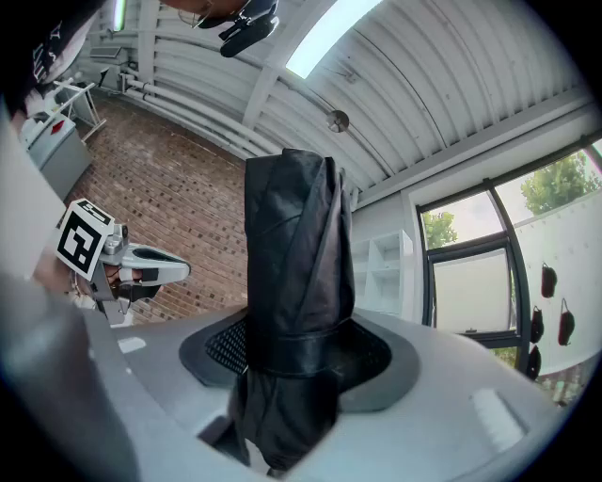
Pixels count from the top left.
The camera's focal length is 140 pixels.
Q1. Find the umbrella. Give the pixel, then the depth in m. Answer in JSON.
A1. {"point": [295, 274], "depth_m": 0.07}

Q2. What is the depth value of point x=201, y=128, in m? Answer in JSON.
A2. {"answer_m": 1.30}

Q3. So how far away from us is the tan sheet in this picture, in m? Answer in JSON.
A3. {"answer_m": null}

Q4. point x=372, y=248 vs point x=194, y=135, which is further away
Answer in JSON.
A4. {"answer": "point x=194, y=135"}

